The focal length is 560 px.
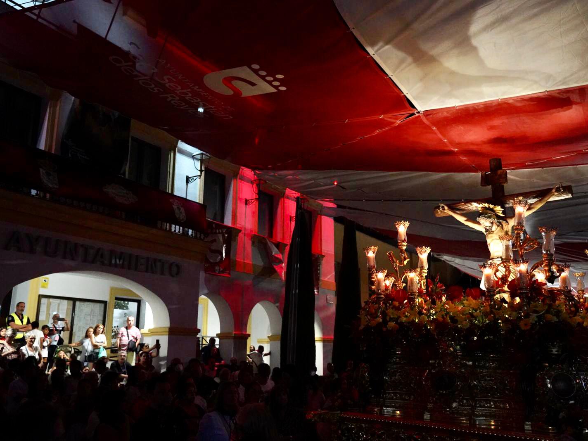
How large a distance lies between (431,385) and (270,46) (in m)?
3.11

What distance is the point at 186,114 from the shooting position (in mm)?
5452

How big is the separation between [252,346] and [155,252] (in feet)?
16.7

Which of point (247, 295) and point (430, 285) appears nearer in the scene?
point (430, 285)

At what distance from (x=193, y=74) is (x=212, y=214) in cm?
1026

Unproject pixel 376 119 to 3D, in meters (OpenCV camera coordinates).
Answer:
(0.78, -0.95, 5.31)

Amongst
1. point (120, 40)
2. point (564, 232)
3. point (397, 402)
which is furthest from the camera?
point (564, 232)

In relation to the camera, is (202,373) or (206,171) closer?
(202,373)

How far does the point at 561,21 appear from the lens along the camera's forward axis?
3.64 meters

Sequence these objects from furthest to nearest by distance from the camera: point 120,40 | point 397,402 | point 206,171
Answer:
point 206,171 → point 397,402 → point 120,40

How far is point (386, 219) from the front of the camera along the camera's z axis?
9358 millimetres

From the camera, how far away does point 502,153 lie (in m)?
6.17

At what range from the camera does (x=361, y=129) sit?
5576 mm

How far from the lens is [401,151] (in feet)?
20.2

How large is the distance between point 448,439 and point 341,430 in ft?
3.39

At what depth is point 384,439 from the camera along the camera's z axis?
15.7ft

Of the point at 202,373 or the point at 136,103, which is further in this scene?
the point at 202,373

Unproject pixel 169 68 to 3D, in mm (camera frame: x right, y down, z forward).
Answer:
(-1009, -1227, 4584)

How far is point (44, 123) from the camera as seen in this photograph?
35.6 ft

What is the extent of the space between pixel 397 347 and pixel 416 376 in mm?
324

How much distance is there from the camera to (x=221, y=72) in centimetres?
461

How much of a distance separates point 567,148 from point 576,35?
7.65 feet

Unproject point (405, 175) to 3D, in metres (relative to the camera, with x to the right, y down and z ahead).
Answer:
(1.43, -0.58, 7.22)
